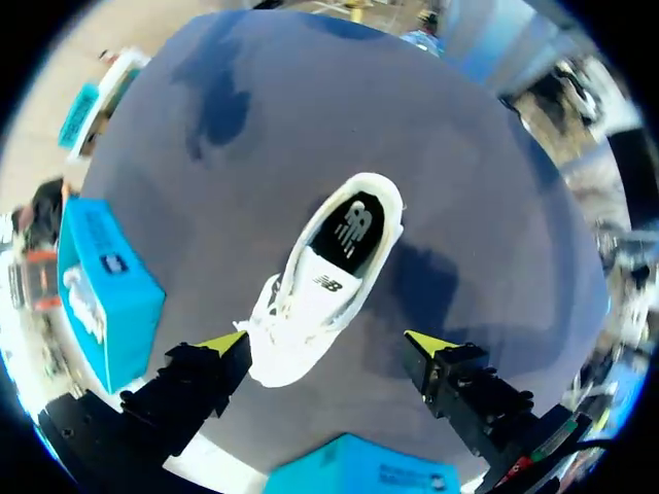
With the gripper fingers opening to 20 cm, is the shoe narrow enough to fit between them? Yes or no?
Yes.
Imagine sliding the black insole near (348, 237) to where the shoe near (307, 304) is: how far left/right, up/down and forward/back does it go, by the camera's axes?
Left by 4.0 cm / down by 6.2 cm / back by 4.7 cm.
